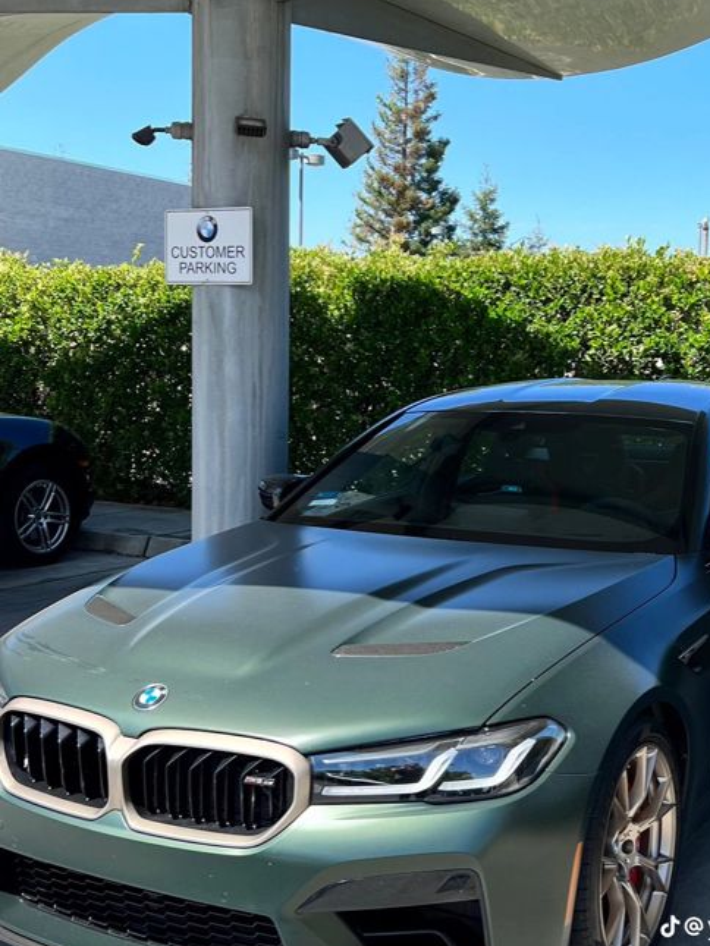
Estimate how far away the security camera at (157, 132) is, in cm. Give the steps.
Endpoints: (131, 138), (193, 130)
Physical span ~ 36.6 cm
Span in the image = sqrt((193 - 131)**2 + (138 - 130)**2) = 63 px
Focal length ~ 1330 px
Depth = focal length * physical span / span in the image = 1330 * 36.6 / 63 = 772.7 cm
